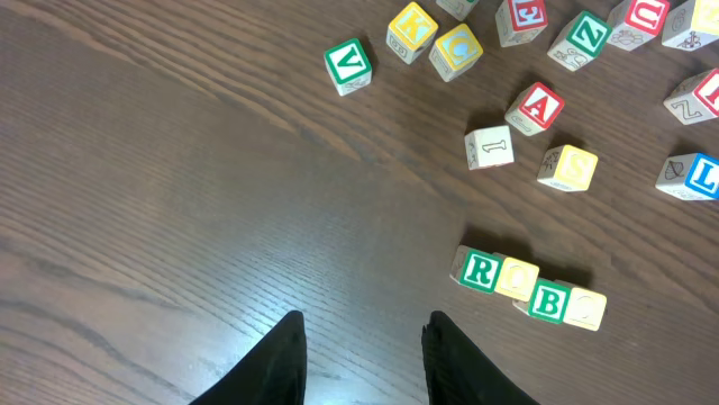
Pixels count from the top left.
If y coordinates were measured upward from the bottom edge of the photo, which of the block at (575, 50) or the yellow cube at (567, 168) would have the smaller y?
the yellow cube
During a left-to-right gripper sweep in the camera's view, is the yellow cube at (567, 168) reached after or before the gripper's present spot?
after
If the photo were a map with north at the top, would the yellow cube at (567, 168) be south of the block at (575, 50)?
yes
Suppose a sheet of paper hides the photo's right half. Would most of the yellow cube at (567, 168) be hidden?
yes
